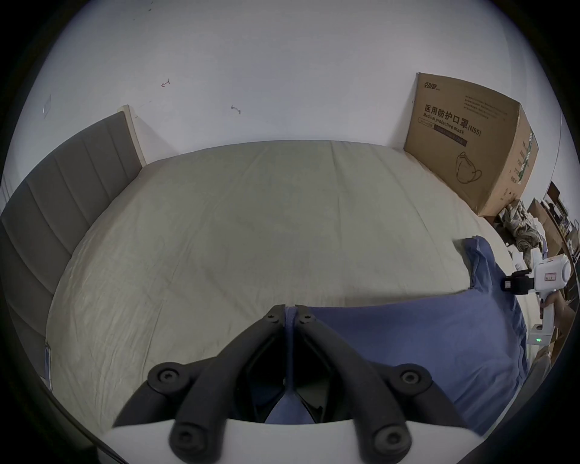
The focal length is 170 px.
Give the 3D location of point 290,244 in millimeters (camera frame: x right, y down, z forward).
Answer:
(1, 20, 292)

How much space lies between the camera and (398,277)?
24.1 centimetres

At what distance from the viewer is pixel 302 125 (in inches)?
28.06

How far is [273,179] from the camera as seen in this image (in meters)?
0.45

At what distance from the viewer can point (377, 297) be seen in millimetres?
220

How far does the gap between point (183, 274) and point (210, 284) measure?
58mm

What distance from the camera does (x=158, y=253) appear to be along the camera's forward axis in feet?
0.89

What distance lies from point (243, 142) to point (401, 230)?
2.541 ft

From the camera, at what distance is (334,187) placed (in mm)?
426

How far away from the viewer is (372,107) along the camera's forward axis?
0.64 meters

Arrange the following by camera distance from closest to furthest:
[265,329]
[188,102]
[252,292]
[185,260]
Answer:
[265,329] < [252,292] < [185,260] < [188,102]

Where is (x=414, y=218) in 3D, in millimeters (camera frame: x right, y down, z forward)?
(298, -33, 344)

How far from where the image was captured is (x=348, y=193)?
16.03 inches

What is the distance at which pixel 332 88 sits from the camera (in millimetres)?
581

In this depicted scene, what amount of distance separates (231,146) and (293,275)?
707mm

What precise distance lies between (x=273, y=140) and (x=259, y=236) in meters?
0.61

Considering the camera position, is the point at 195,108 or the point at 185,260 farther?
the point at 195,108

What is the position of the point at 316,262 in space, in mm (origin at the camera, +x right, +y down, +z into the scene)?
(41, 47, 267)

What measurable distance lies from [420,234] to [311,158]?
430mm

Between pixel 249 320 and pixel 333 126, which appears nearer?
pixel 249 320

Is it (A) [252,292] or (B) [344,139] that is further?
(B) [344,139]

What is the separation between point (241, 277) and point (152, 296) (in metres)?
0.16

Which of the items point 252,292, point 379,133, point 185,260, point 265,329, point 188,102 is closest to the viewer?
point 265,329
